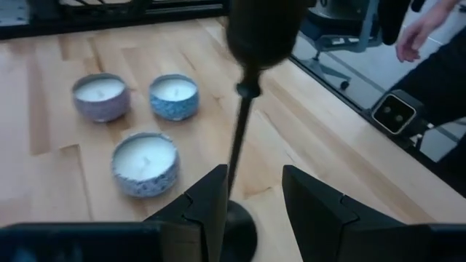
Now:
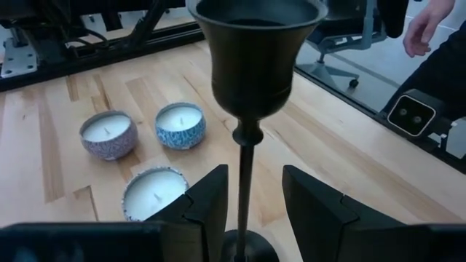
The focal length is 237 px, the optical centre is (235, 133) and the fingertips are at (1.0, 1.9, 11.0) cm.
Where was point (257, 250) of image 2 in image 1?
[237, 219]
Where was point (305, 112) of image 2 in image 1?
[297, 100]
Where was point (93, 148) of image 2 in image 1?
[84, 108]
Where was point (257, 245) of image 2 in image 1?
[238, 214]
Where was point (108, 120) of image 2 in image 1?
[101, 82]
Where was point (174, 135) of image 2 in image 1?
[167, 104]
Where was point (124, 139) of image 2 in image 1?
[117, 102]
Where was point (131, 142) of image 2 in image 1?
[123, 106]
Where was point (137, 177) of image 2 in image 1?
[127, 139]
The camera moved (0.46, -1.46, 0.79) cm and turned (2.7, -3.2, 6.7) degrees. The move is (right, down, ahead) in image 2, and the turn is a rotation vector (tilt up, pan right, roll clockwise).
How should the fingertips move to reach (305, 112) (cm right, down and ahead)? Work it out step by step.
Same point in image 1: (297, 100)
Lens distortion: small
Corrected for the turn = (297, 100) rotated by (-2.7, 3.2, -6.7) degrees = (307, 103)
Parallax in y = 103 − 112 = -9 px, too small to triangulate
Depth ≈ 35.1 cm
Right of the camera = (x − centre x) × depth ÷ focal length = (305 − 235) × 35.1 ÷ 237 = 10.4 cm
Down from the camera = (y − centre y) × depth ÷ focal length = (112 − 133) × 35.1 ÷ 237 = -3.1 cm
Offset = (right, down, depth) − fingertips = (10.4, -3.1, 35.1) − (1.0, 1.9, 11.0) = (9.4, -5.0, 24.1) cm
Between the fingers? no
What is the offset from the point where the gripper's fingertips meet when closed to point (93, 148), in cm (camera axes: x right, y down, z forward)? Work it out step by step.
Same point in image 1: (84, 108)
Lens distortion: small, but the parallax is too slight for a reliable depth
Depth ≈ 26.6 cm
Right of the camera ≈ -16.1 cm
Down from the camera ≈ 1.8 cm
Offset = (right, down, depth) − fingertips = (-16.1, 1.8, 26.6) − (1.0, 1.9, 11.0) = (-17.1, -0.1, 15.6) cm
Between the fingers? no
